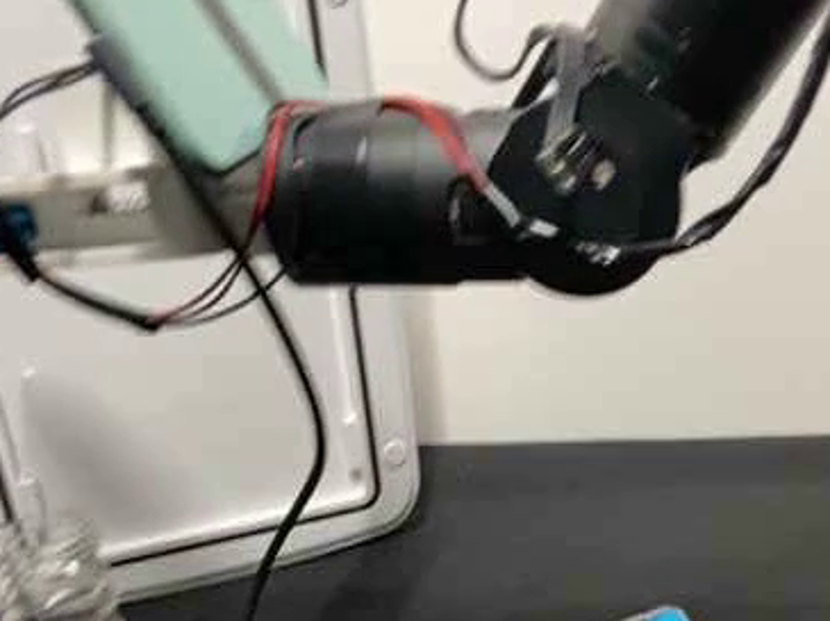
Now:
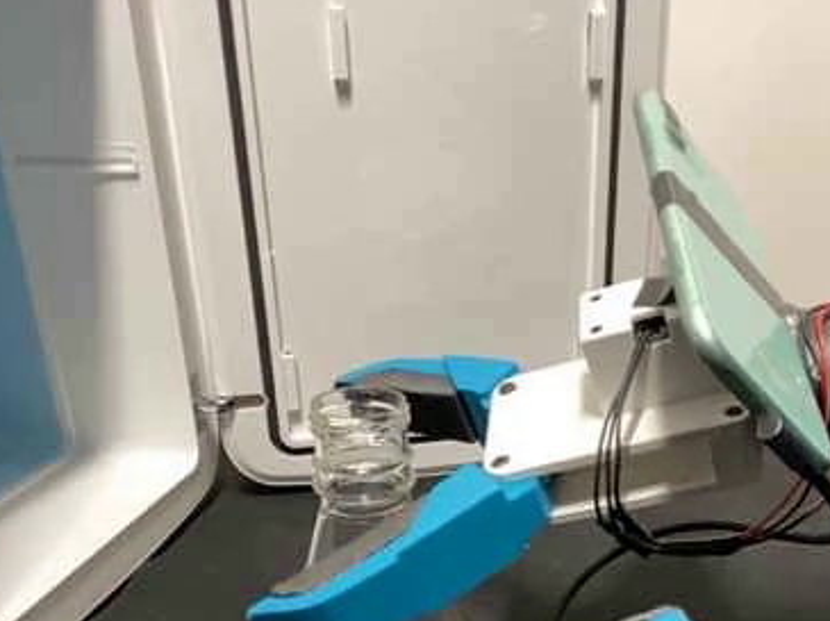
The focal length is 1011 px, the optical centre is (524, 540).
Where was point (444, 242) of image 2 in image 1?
[183, 346]
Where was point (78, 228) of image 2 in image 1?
out of view
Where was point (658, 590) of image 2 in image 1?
out of view
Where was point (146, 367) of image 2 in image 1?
out of view
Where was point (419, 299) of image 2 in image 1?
[165, 405]
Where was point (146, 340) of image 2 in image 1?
out of view
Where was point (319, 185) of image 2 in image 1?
[35, 304]
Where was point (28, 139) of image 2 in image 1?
out of view
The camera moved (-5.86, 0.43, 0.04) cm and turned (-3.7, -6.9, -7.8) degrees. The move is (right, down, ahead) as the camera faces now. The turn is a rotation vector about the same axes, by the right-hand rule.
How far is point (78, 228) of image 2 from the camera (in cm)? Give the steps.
Same point in image 1: out of view, so can't triangulate
Depth by eye ≈ 54.0 cm
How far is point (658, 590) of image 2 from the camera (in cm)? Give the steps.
Same point in image 1: out of view, so can't triangulate
Depth by eye ≈ 50.9 cm
